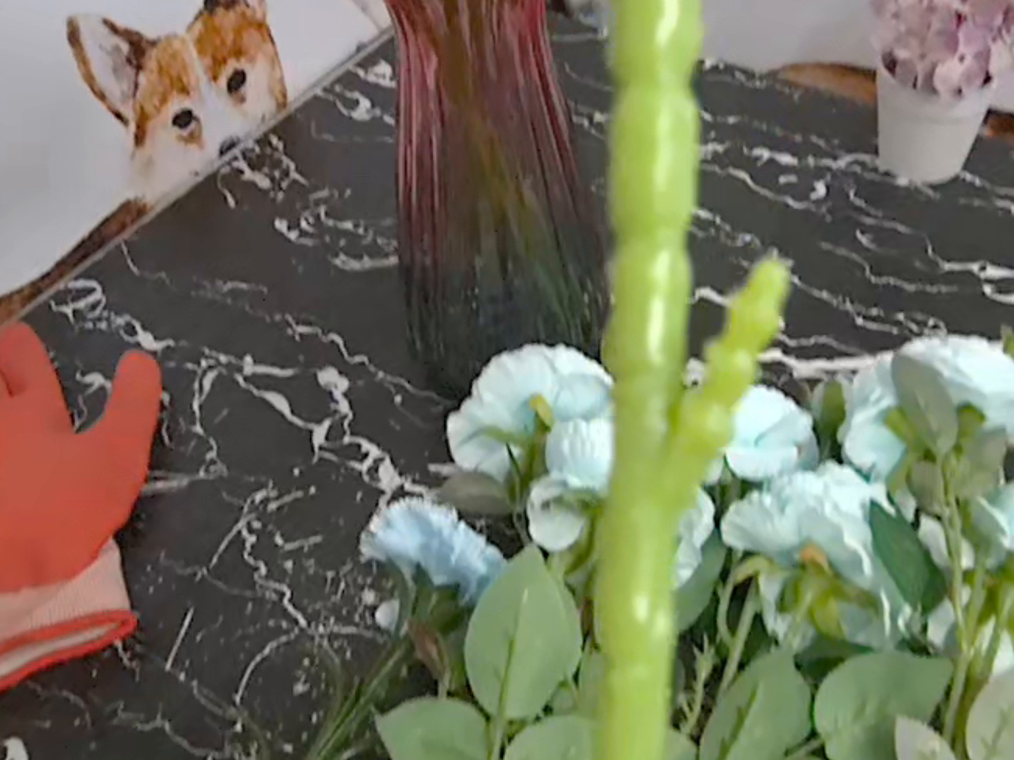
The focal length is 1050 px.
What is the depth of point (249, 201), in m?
0.623
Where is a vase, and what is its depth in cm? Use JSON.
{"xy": [503, 240], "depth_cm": 44.6}
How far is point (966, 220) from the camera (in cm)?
59.0
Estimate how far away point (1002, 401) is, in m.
0.386
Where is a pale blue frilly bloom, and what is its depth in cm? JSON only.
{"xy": [804, 519], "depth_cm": 38.9}
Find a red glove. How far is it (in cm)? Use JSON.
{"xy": [16, 492], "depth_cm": 45.7}
